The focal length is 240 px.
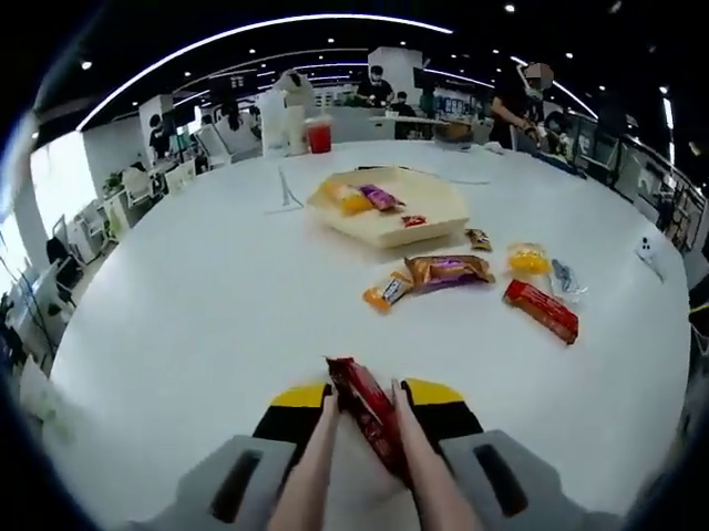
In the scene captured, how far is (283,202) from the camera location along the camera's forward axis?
0.37 m

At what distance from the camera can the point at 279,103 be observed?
56.2 centimetres

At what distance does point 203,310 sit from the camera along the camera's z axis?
190mm

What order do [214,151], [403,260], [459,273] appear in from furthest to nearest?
1. [214,151]
2. [403,260]
3. [459,273]

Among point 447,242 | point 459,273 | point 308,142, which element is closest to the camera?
point 459,273

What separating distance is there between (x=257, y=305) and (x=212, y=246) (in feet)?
0.53

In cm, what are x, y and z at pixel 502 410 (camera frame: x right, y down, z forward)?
(9.2, 8.9, 11.2)

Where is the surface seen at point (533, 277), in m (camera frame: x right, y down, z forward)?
(0.185, 0.003, 0.203)

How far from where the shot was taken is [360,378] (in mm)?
115

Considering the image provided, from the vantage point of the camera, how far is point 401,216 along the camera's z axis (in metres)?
0.30

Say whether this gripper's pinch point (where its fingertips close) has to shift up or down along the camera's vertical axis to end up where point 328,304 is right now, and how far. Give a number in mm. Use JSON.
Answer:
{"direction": "up", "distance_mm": 25}

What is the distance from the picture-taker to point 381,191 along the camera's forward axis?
312 mm

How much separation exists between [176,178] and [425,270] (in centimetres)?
81.3

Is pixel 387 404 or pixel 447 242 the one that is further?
pixel 447 242

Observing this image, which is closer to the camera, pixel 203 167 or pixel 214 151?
pixel 214 151

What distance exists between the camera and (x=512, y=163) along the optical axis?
669mm

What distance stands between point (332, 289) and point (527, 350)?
0.18 metres

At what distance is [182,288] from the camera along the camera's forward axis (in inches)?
8.50

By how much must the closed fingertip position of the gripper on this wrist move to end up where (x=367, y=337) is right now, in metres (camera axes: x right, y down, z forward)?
(0.007, -0.004, 0.043)

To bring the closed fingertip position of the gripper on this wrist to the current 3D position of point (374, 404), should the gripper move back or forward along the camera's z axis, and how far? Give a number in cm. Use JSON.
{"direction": "back", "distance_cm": 2.0}

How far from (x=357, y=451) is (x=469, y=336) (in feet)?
0.38

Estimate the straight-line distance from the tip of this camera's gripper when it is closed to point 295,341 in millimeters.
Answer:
63

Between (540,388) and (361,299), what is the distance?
0.16 meters

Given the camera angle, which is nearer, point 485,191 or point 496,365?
point 496,365

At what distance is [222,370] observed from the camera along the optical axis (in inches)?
5.66

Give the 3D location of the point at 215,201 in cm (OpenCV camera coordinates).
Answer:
(-32.1, -15.9, 42.4)

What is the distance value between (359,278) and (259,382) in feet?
0.41
